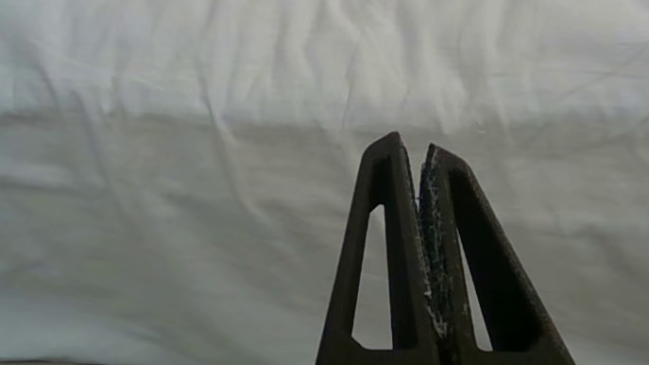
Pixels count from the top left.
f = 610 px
Input: How much distance separates the camera from pixel 459,27 (cm)?
Output: 32.4 cm
Input: What depth does the camera see pixel 582,287 at (cm)?
Output: 34.3 cm
Input: How far away from the viewer does pixel 426,31 sit (cm)?
Output: 32.9 cm
Input: Where along the depth axis is pixel 566,254, counting from the camera (cm)?
Output: 33.2 cm
Input: From where the camera stands, is pixel 576,135 or pixel 118,15 closer?
Output: pixel 576,135
Input: Please report the distance between the lens and pixel 335,192. (Unit: cm)
Output: 33.8 cm
